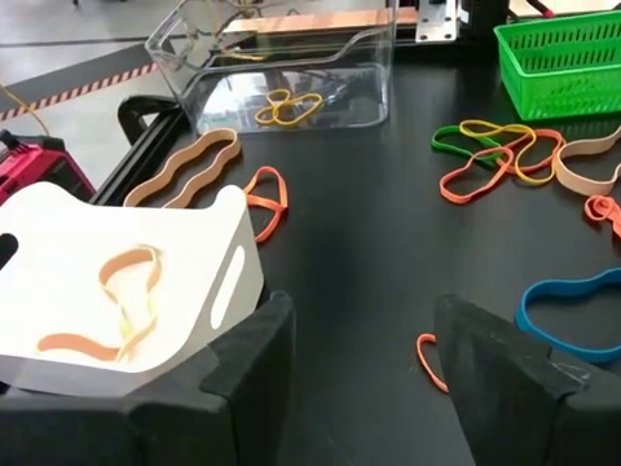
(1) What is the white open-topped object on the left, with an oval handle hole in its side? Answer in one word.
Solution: Bin
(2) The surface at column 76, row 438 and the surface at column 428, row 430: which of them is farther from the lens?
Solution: The surface at column 428, row 430
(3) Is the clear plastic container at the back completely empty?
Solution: No, there is a yellow rubber band in it.
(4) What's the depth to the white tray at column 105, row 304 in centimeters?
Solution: About 33.5 cm
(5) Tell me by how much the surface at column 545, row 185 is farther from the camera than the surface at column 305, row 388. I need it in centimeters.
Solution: About 8.2 cm
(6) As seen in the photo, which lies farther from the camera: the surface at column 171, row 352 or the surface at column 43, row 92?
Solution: The surface at column 43, row 92
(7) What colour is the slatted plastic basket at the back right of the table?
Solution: Bright green
